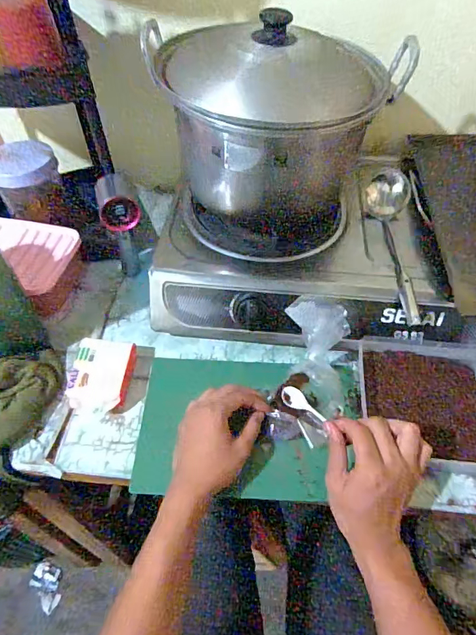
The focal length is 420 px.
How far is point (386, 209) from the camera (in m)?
0.541
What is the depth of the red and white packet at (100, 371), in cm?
56.5
